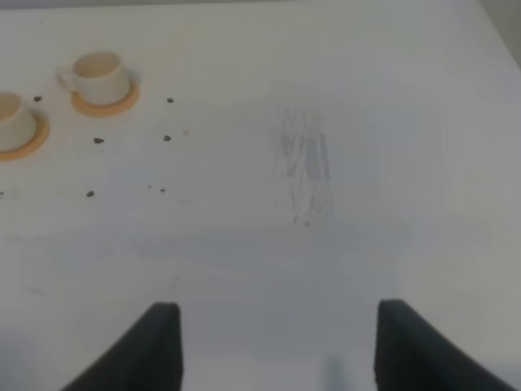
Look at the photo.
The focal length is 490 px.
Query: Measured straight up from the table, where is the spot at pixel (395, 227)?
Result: 0.0 inches
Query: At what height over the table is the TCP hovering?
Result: 9.6 inches
